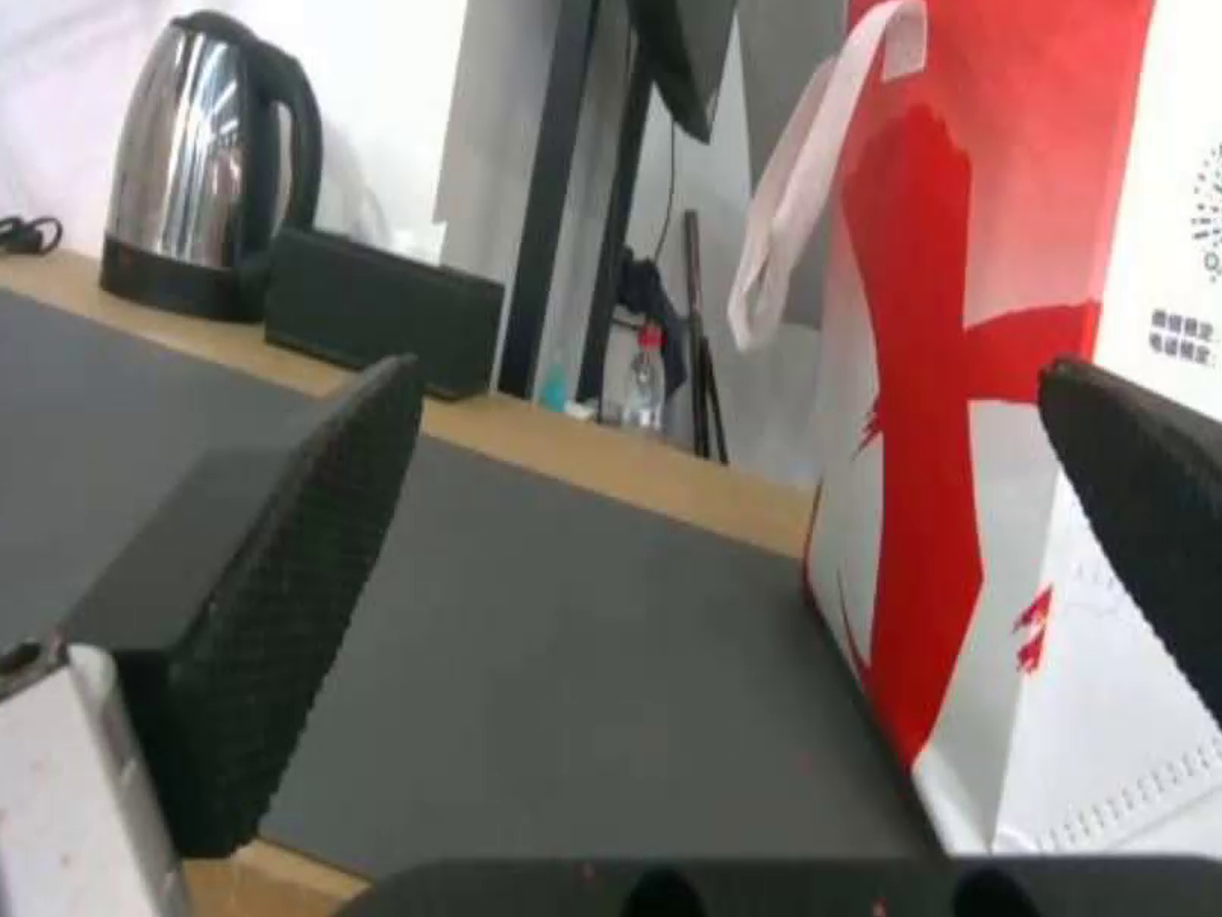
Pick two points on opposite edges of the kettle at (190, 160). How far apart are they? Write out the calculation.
Physical size ≈ 20.4 cm
Endpoints: (118, 146), (319, 186)
Size in the image = sqrt((319 - 118)^2 + (186 - 146)^2) = 205 px
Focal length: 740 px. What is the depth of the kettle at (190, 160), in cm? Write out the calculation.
Distance = focal length * physical size / size in the image = 740 * 20.4 / 205 = 73.6 cm
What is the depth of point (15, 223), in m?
0.788
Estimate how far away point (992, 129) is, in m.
0.306
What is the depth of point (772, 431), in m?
2.810
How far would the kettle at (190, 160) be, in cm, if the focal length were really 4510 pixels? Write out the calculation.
Distance = focal length * physical size / size in the image = 4510 * 20.4 / 205 = 448.8 cm
